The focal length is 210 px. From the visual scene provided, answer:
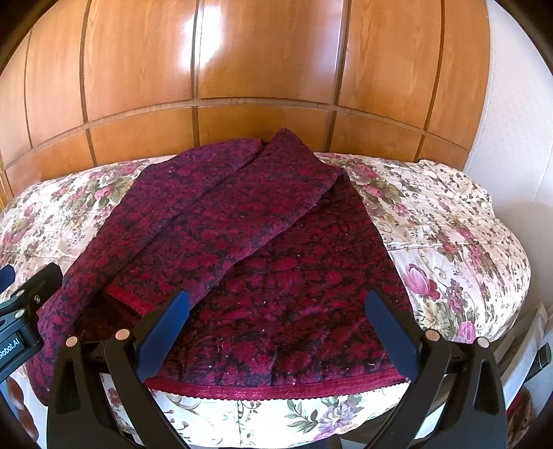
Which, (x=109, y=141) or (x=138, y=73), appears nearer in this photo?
(x=138, y=73)

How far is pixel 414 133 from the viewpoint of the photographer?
61.8cm

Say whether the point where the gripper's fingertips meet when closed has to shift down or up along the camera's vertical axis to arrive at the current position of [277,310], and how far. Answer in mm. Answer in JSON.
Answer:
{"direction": "down", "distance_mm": 39}

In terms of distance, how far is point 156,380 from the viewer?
0.122 m

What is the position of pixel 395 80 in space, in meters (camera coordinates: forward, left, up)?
(0.480, -0.387, 0.487)

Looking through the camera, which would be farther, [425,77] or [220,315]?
[425,77]

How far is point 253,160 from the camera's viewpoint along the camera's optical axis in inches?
16.36

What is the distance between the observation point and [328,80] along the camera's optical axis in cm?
49.0

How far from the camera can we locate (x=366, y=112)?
56.4 centimetres

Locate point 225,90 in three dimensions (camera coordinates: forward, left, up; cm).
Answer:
(48.1, 13.7, 38.4)

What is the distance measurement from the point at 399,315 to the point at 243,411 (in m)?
0.171

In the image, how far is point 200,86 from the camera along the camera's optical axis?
1.509 ft

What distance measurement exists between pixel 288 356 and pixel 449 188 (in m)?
0.765

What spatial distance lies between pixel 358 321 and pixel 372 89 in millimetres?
657

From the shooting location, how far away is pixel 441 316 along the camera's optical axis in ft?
0.738

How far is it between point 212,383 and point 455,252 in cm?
47.7

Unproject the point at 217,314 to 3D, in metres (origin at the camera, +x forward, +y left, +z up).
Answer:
(0.176, 0.052, -0.074)

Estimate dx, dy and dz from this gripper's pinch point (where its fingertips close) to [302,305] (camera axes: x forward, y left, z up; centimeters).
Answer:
(7.3, -2.5, -3.7)

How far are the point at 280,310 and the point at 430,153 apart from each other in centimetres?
89.9

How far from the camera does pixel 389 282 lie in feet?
0.772

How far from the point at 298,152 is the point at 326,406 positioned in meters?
0.448

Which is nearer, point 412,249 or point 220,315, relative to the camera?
point 220,315

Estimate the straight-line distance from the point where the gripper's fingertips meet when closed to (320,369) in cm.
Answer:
8.6

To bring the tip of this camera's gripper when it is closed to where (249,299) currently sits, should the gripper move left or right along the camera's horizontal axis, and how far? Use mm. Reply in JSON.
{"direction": "left", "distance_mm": 27}

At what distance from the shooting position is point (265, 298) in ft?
0.667

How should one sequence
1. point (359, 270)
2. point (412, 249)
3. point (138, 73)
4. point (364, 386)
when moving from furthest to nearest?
point (138, 73) → point (412, 249) → point (359, 270) → point (364, 386)

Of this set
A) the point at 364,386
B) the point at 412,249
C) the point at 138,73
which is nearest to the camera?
the point at 364,386
